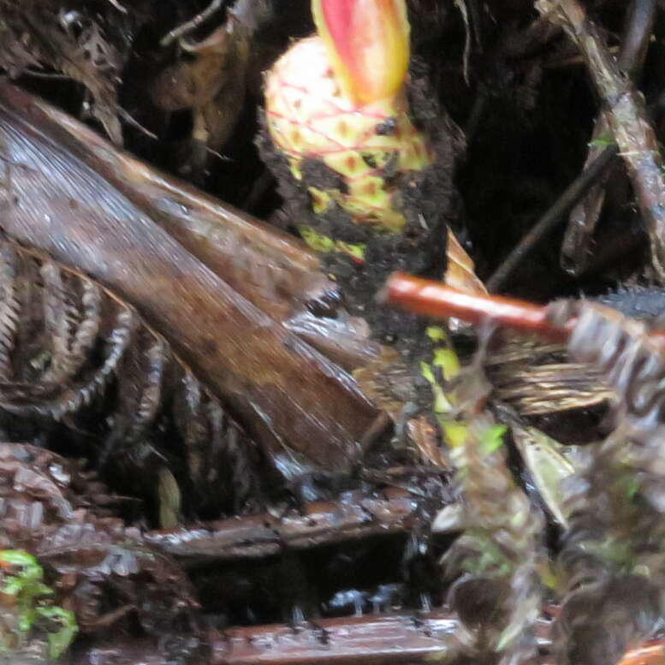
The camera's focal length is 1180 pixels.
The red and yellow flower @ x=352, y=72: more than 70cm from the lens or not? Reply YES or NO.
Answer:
NO
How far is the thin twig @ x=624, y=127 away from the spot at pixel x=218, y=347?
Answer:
The distance is about 16.1cm.
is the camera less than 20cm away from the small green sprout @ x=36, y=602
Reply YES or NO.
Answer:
NO
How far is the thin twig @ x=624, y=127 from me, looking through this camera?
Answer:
It's about 40.8cm away.
